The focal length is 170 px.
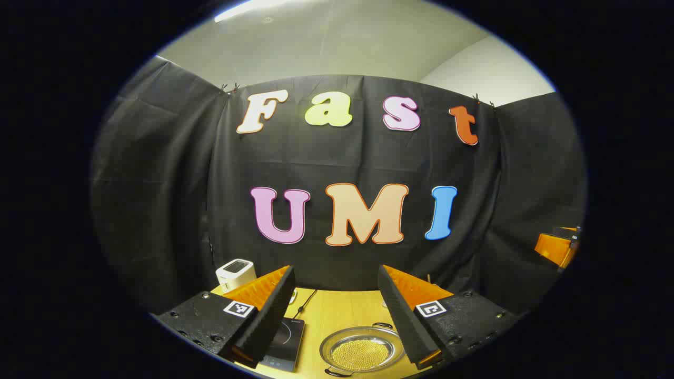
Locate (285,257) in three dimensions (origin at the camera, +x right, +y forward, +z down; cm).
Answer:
(-25.7, 75.0, 36.3)

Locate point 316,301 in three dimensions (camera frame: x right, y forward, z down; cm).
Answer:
(-9.7, 64.2, 59.4)

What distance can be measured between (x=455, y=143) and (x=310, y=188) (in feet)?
2.463

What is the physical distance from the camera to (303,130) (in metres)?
0.731

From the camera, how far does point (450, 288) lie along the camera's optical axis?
65.3 cm

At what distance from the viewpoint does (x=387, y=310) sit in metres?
0.566

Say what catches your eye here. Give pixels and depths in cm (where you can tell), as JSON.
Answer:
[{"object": "cable", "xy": [302, 307]}, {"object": "small white appliance", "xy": [235, 273], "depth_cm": 57.9}, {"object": "wooden table", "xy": [337, 310], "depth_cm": 57.9}]

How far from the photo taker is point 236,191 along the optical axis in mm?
773

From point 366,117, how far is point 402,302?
2.570 ft

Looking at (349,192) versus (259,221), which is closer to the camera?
(349,192)

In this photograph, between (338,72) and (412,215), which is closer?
(412,215)

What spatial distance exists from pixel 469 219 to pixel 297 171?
87.3 centimetres

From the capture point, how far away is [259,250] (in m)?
0.764

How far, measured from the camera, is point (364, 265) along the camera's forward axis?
0.715 metres

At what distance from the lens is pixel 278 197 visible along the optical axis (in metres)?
0.746

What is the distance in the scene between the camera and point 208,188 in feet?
2.558

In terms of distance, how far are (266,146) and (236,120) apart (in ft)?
1.101

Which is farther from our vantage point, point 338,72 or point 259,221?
point 338,72
